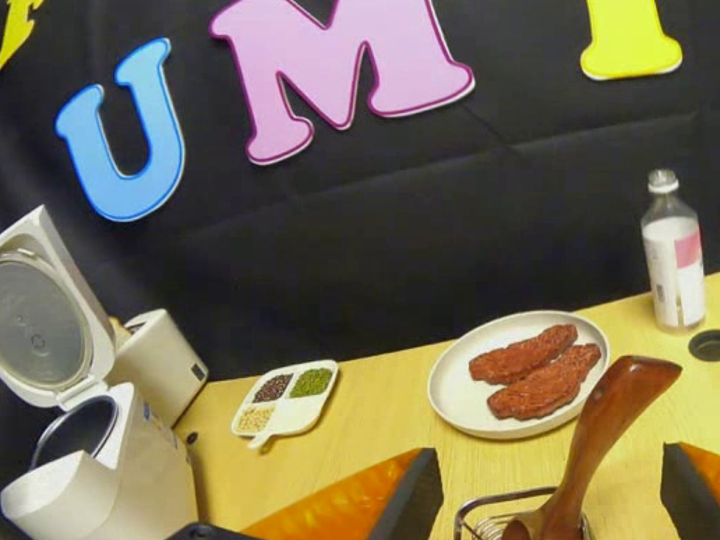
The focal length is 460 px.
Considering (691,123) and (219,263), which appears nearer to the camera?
(691,123)

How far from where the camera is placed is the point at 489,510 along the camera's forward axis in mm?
305

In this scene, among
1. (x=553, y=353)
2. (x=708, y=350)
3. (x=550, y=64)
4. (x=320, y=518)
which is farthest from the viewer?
(x=550, y=64)

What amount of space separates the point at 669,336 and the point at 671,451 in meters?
0.351

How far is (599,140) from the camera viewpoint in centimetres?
52.6

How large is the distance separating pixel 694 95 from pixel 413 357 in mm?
580

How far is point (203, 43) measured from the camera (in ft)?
1.991

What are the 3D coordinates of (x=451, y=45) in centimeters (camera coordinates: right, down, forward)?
(9.5, -34.0, 52.7)

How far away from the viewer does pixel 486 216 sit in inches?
24.30

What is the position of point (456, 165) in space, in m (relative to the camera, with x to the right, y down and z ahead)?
(0.128, -0.164, 0.596)

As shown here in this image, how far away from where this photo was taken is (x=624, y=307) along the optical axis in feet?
1.521

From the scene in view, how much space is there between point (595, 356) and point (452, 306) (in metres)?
0.312

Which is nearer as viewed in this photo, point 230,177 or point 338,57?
point 338,57

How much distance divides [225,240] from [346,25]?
16.50 inches

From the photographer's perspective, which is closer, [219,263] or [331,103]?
[331,103]

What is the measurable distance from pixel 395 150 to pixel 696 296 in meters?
0.445

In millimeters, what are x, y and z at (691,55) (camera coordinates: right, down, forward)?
(427, -357, 431)

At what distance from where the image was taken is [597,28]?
0.460m

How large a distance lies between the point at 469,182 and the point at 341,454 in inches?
17.01

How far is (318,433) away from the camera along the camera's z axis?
0.515 m

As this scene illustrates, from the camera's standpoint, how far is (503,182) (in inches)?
23.17

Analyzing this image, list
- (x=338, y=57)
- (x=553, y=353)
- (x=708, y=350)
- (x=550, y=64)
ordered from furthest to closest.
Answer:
(x=338, y=57), (x=550, y=64), (x=553, y=353), (x=708, y=350)

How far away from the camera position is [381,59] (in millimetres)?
560
